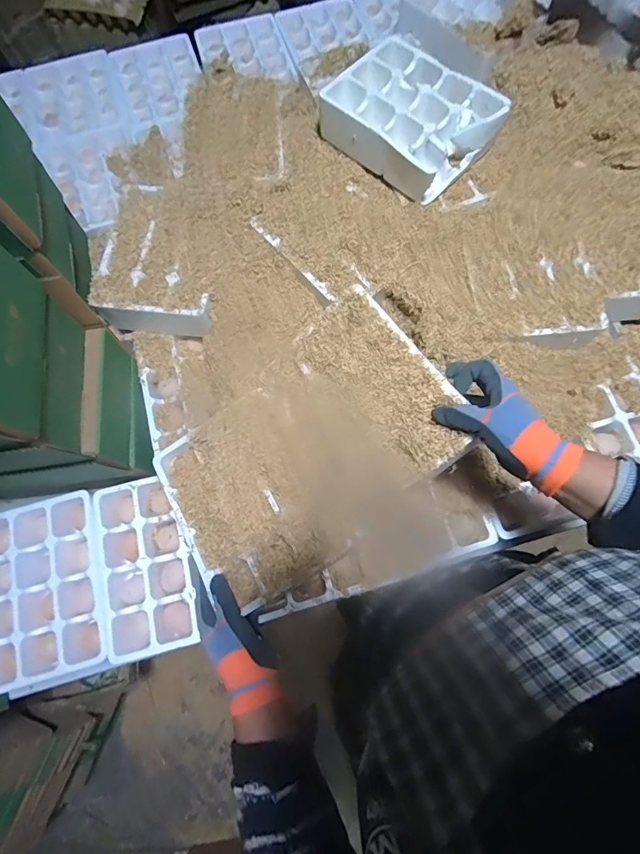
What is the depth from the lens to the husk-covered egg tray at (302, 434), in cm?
51.9
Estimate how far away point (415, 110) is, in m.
0.637
